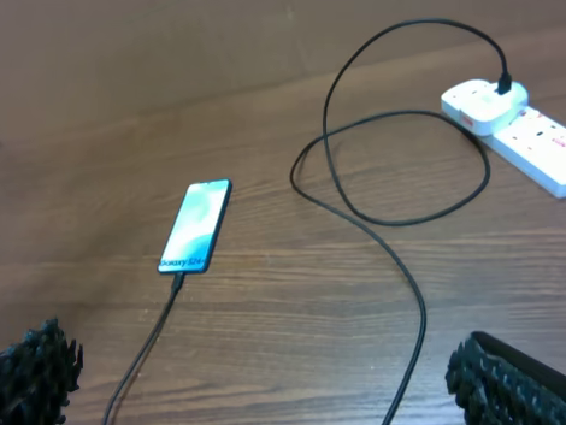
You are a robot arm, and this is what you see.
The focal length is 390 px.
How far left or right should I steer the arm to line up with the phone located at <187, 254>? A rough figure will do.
About 12 cm left.
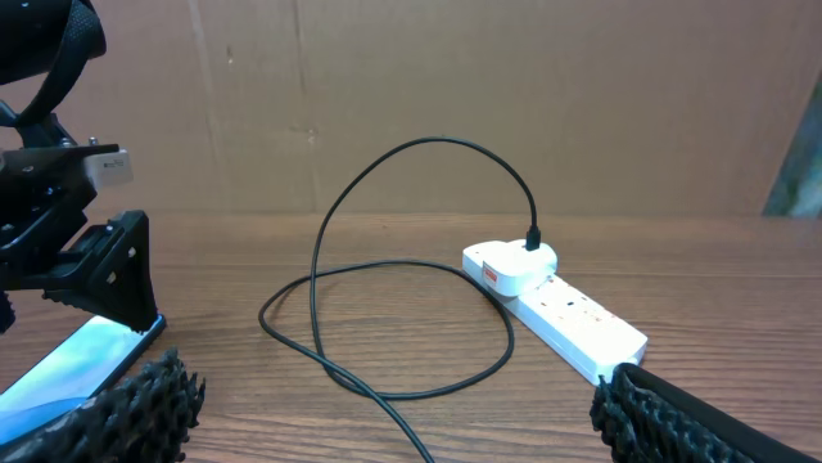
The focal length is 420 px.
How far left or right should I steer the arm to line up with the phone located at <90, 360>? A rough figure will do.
About 27 cm left.
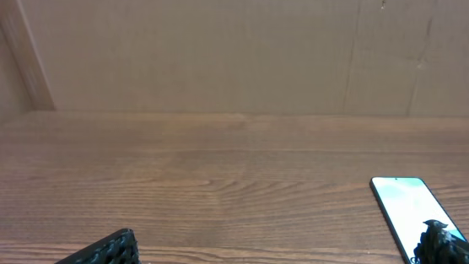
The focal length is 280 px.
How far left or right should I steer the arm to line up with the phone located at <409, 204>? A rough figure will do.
About 18 cm right.
